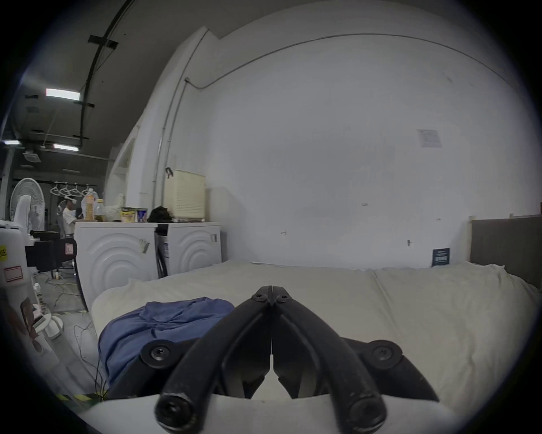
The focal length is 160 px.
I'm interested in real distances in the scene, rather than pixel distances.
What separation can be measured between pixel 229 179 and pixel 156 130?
131.3cm

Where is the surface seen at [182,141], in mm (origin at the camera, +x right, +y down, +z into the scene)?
(-1288, -1104, 1943)

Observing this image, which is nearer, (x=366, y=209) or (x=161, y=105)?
(x=366, y=209)

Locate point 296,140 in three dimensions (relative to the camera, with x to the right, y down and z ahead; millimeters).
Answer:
(221, -669, 1284)

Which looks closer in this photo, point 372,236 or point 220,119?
point 372,236

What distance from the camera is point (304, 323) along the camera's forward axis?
0.214ft

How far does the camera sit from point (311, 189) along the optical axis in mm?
1216

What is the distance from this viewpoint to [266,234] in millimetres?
1391

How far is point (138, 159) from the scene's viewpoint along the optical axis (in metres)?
1.538

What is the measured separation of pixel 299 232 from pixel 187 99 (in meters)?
2.658

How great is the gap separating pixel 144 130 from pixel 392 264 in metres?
3.098

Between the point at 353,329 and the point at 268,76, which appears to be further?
the point at 268,76

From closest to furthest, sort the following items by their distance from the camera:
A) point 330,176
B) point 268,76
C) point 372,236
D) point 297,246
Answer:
1. point 372,236
2. point 330,176
3. point 297,246
4. point 268,76

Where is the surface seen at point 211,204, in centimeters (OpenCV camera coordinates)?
(-67.3, -14.3, 173.8)

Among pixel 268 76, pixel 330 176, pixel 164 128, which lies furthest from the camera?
pixel 164 128

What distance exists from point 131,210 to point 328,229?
4.628 ft

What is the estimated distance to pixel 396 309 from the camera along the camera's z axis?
403 millimetres

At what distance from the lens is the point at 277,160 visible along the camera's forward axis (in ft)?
4.464

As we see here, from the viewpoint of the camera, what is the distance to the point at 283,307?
3.19 inches

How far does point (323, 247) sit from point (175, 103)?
8.950ft

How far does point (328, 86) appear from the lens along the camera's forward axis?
1.137 meters

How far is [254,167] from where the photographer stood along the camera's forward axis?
147.3 cm

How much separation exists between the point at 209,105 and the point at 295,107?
1.457 metres
